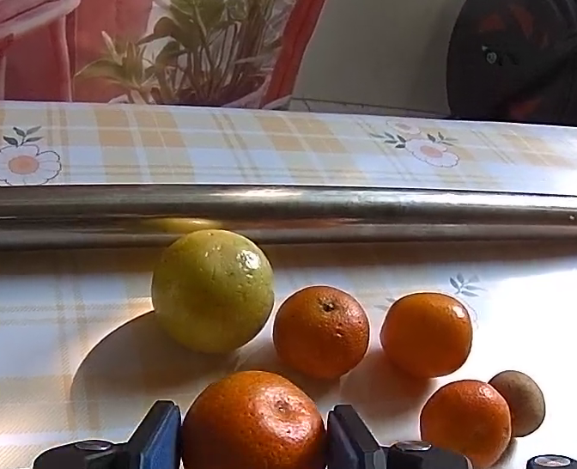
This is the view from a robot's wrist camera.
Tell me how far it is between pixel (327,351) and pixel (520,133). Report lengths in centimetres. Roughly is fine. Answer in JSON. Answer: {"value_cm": 36}
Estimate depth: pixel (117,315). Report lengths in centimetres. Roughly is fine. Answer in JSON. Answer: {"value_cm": 25}
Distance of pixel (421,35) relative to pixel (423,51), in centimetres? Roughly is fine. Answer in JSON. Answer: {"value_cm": 5}
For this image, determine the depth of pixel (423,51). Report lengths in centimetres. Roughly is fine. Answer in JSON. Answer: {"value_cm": 153}
